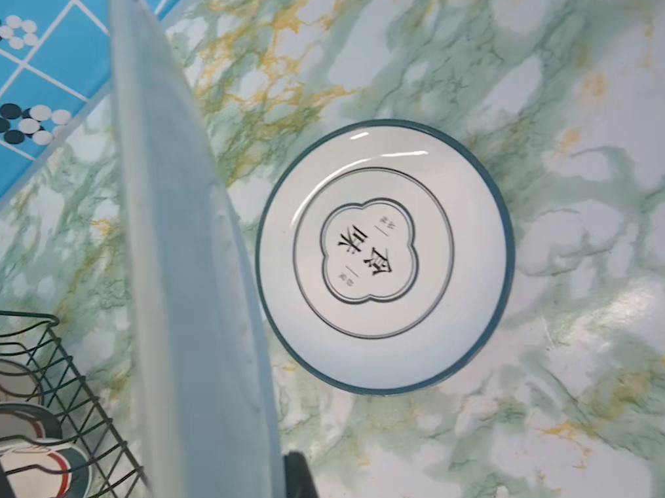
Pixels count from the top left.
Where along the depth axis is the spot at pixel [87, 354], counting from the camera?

433 millimetres

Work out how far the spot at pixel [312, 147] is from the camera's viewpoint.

345 millimetres

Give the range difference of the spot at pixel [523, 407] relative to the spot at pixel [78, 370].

-141 millimetres

